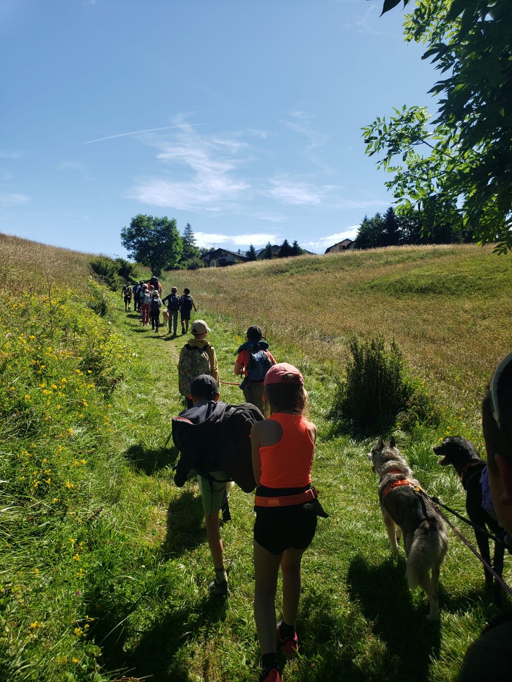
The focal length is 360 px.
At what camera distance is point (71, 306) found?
9.82 m

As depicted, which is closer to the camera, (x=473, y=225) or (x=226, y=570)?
(x=226, y=570)

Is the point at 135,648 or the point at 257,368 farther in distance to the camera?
the point at 257,368

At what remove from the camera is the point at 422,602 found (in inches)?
123

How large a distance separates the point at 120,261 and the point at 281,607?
3685 cm

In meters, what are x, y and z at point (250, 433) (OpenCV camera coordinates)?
(-0.04, 0.65, 2.50)

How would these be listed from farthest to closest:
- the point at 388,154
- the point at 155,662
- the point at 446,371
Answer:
1. the point at 446,371
2. the point at 388,154
3. the point at 155,662

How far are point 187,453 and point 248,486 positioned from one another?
1.85ft

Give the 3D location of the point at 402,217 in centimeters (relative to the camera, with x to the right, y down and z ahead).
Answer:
(234, -197, 567)

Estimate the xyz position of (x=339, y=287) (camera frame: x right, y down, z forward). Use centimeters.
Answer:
(704, -446, 2986)

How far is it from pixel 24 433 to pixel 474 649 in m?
4.39

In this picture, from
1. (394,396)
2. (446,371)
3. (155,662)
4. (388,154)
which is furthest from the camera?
(446,371)

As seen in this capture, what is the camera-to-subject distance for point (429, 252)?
37.8m

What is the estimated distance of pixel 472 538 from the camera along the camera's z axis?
152 inches

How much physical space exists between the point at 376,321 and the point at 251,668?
1609 cm

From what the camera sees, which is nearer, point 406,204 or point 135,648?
point 135,648

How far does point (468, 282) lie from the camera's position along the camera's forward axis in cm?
2444

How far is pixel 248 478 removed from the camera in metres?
2.90

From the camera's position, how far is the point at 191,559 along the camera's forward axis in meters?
3.58

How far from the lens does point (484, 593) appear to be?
124 inches

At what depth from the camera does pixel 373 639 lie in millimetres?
2836

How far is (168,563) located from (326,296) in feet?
81.4

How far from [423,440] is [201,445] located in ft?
14.1
